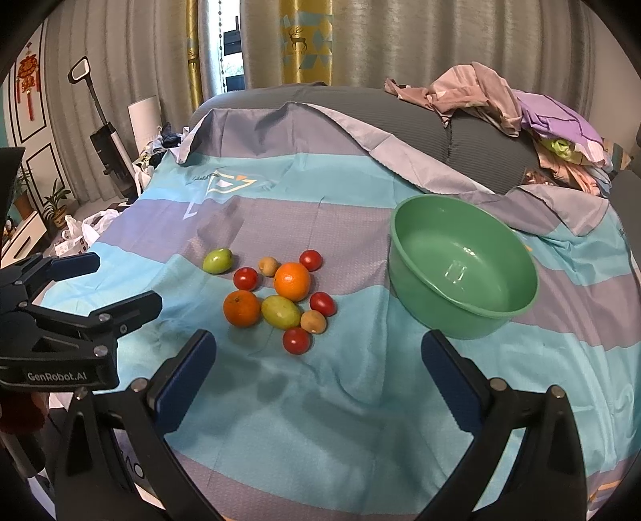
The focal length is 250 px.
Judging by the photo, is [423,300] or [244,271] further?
[244,271]

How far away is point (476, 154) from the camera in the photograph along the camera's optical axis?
47.8 cm

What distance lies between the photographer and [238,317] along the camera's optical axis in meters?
0.247

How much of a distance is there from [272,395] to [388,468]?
12.4 centimetres

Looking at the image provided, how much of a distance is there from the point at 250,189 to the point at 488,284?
46.7 cm

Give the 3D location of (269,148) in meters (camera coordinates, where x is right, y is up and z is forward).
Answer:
(-0.139, 0.302, 0.593)

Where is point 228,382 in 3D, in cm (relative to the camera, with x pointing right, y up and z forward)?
(-9.2, -11.7, 20.8)

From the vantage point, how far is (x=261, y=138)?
578 millimetres

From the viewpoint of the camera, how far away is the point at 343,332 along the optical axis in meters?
0.243

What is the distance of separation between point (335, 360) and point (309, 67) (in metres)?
1.048

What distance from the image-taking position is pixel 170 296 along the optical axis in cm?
27.3

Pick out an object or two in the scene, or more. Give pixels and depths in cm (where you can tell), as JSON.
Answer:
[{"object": "empty green bowl", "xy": [465, 257], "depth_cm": 32.5}, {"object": "vacuum", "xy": [104, 132]}]

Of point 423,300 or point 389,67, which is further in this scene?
point 389,67

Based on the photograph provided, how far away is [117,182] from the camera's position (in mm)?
1021

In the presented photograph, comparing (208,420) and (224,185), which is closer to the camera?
(208,420)

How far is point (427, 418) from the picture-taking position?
0.588 ft

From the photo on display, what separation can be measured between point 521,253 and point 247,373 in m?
0.363

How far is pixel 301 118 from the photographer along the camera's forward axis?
0.536 metres
